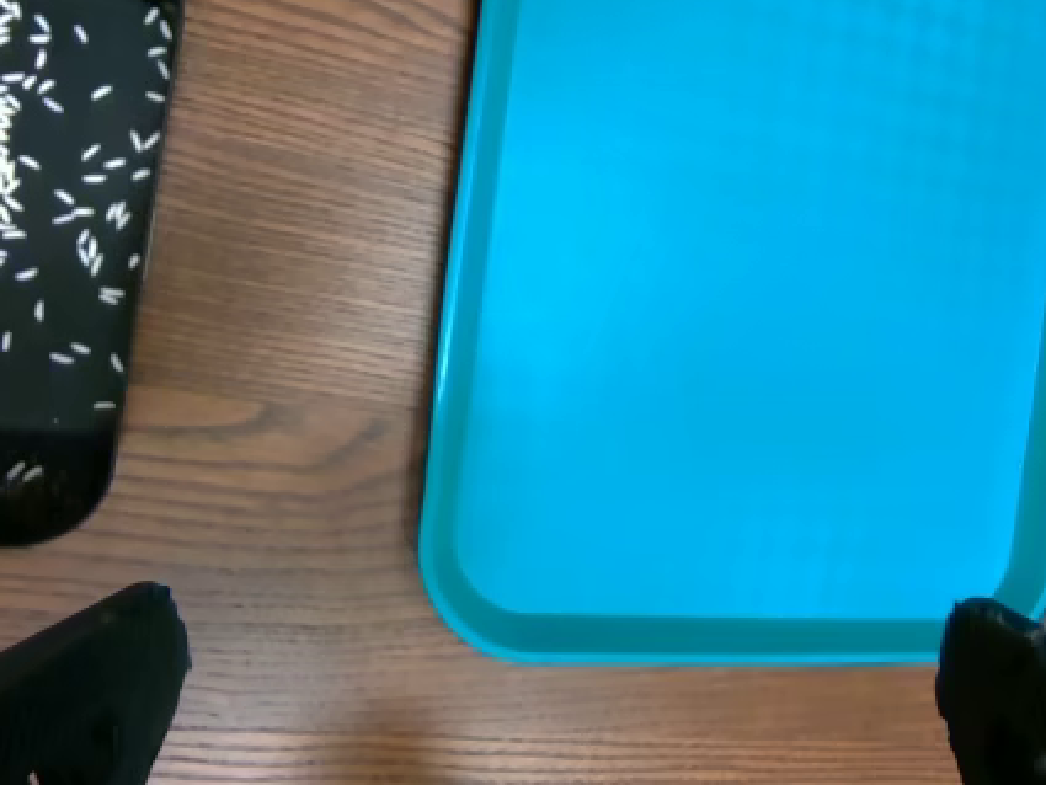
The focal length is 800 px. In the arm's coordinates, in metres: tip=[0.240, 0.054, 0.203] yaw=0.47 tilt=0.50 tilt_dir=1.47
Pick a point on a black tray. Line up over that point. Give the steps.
Black tray: pixel (6, 404)
Going straight down, the gripper lands at: (399, 410)
Offset right in the image ~ -0.128 m
Offset up in the image ~ 0.004 m
Image right, in the arm's axes = (cos(yaw), sin(yaw)) = (cos(0.47), sin(0.47)) = (0.892, 0.453)
Image up, in the arm's axes = (-sin(yaw), cos(yaw)) = (-0.453, 0.892)
Move = offset right * image right + offset up * image up = -0.128 * (0.892, 0.453) + 0.004 * (-0.453, 0.892) = (-0.116, -0.054) m
Target = tip + move = (0.240, 0.054) + (-0.116, -0.054) = (0.124, 0.000) m
Length of the move = sqrt((-0.116)**2 + (-0.054)**2) = 0.128 m
Lined up to begin with (within 0.02 m)? 0.128 >= 0.02, so no
